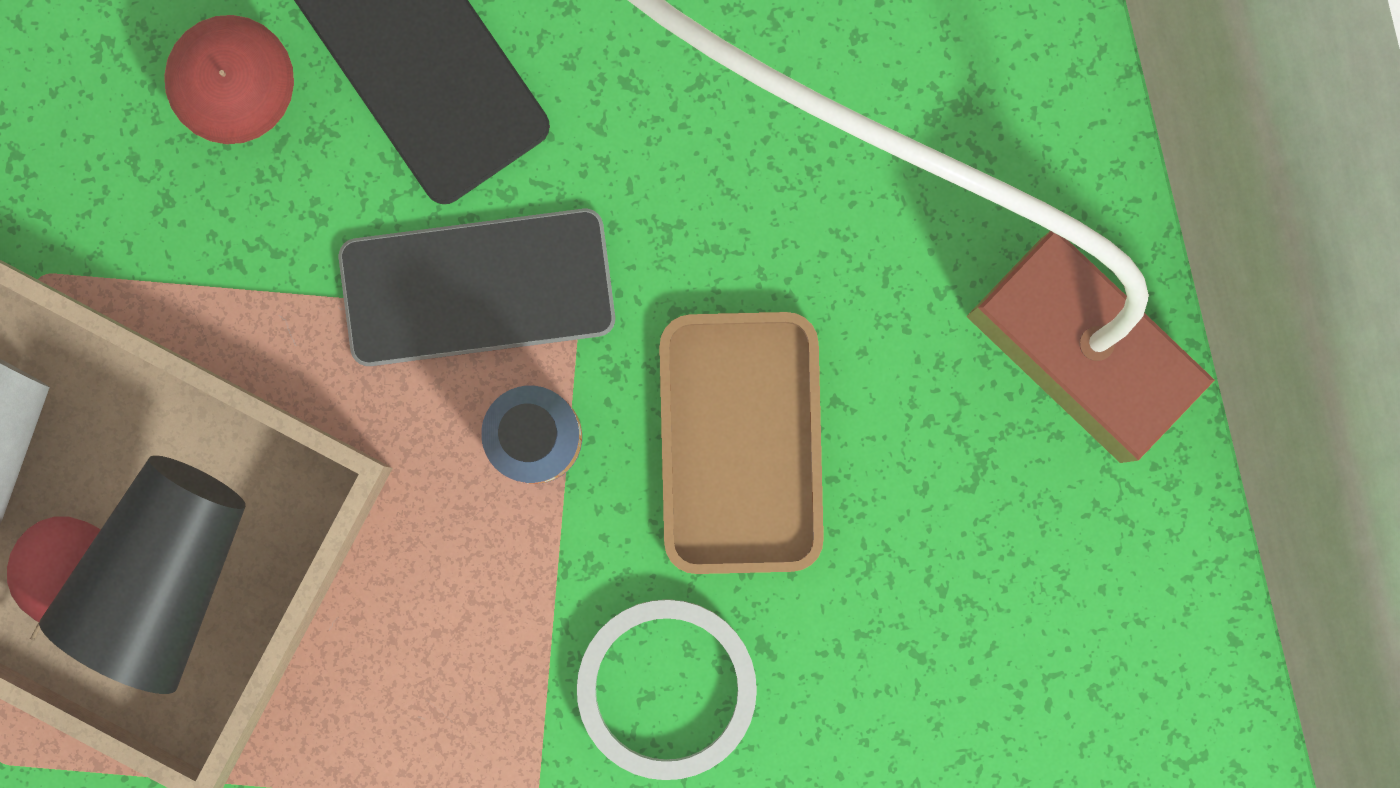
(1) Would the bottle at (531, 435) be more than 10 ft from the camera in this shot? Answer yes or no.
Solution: No
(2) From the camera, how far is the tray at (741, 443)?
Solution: 8.6 ft
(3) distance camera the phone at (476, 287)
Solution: 8.5 ft
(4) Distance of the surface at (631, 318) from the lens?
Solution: 8.6 ft
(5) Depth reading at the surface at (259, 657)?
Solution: 8.5 ft
